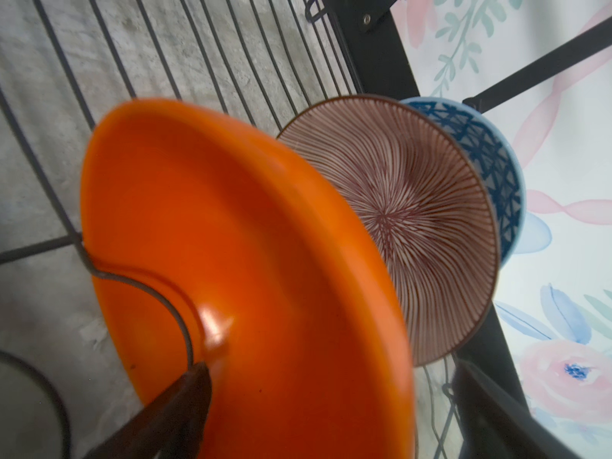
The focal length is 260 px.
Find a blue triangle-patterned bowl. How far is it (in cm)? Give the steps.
Pixel: (488, 150)
Edges: (440, 98), (520, 230)
Span in pixels = √((520 − 440)² + (230 − 98)²) = 154 px
Physical span ≈ 7.6 cm
Depth = focal length × physical span ÷ span in pixels = 260 × 7.6 ÷ 154 = 12.8 cm
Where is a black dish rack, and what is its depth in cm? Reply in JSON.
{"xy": [363, 62], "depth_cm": 22.3}
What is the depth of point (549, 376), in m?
0.37
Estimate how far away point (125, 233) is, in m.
0.08
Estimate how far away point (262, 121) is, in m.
0.18
